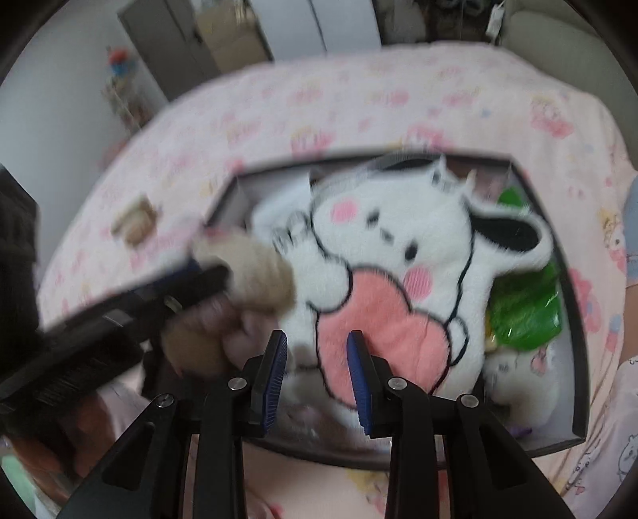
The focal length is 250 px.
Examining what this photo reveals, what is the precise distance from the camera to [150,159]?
1.954 ft

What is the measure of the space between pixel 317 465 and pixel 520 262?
0.729 ft

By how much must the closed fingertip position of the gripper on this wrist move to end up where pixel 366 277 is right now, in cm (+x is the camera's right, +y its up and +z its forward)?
(2.6, 3.4, 0.0)

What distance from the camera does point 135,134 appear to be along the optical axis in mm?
1649

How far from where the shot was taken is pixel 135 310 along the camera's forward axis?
7.3 centimetres

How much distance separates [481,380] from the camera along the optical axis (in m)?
0.135

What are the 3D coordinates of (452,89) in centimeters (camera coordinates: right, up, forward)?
(27.6, 37.3, 33.6)

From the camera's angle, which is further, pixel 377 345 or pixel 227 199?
pixel 227 199

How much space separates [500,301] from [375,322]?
0.085 meters

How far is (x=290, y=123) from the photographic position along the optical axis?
0.421 metres

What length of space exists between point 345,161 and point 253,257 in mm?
143

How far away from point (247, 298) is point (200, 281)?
3.3 cm

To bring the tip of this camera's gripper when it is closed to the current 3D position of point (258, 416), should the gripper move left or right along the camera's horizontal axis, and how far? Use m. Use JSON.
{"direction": "left", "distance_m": 0.019}

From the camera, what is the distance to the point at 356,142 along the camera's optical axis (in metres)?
0.342

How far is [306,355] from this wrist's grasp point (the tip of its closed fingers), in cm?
1.1

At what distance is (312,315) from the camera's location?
135mm

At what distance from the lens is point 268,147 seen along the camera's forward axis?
1.297ft

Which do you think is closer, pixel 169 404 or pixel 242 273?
pixel 169 404

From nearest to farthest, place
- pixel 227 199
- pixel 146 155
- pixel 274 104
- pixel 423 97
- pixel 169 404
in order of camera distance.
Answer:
pixel 169 404 < pixel 227 199 < pixel 423 97 < pixel 274 104 < pixel 146 155

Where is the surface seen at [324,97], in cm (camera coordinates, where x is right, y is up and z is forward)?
(1.8, 38.6, 44.1)

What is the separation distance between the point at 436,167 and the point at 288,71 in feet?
2.663

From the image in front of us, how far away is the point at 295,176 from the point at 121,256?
41.7 cm

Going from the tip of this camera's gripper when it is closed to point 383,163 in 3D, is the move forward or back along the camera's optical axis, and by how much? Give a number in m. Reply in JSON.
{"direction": "forward", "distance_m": 0.044}

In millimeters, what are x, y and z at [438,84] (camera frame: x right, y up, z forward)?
(270, 418, 373)

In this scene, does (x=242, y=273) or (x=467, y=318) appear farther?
(x=242, y=273)

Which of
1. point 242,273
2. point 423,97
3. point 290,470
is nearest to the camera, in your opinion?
point 242,273

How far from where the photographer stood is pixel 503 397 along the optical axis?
11.3cm
